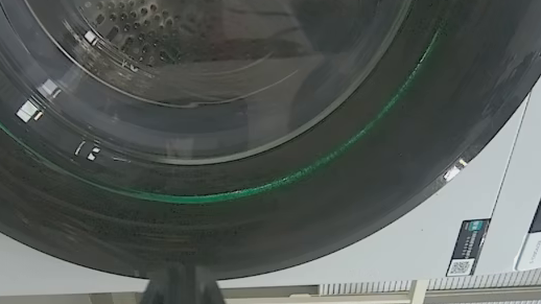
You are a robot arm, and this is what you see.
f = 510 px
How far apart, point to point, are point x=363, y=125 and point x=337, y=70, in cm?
4.5 cm
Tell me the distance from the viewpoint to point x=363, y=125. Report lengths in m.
0.388 m
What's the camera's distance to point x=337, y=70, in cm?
39.3 cm
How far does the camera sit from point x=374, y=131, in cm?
38.7 cm
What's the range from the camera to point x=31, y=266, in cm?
46.1 cm
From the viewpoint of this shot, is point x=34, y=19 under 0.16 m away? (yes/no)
no
